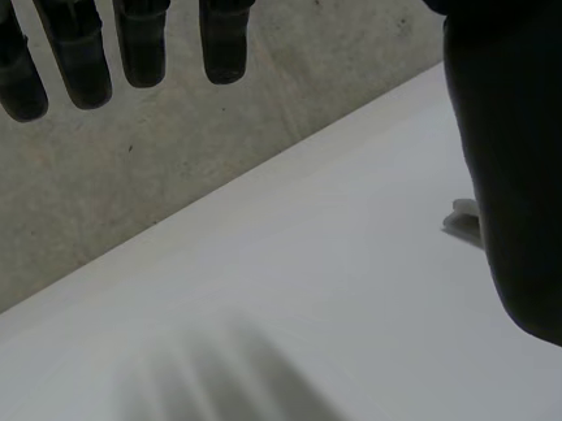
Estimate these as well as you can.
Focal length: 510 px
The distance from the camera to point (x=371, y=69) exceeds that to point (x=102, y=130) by 12.8 centimeters.
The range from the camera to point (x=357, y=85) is 74.2 centimeters.
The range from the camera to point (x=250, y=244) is 46.4 centimeters.
